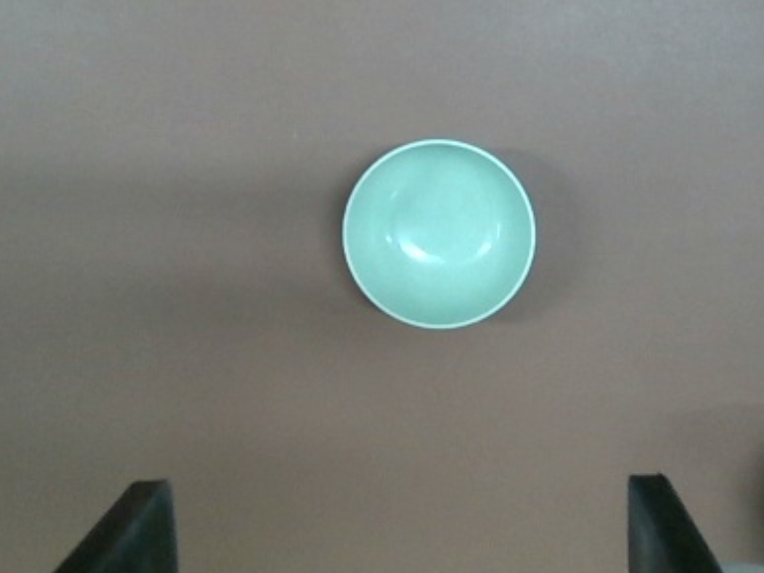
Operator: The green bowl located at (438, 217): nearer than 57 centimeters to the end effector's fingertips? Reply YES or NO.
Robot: YES
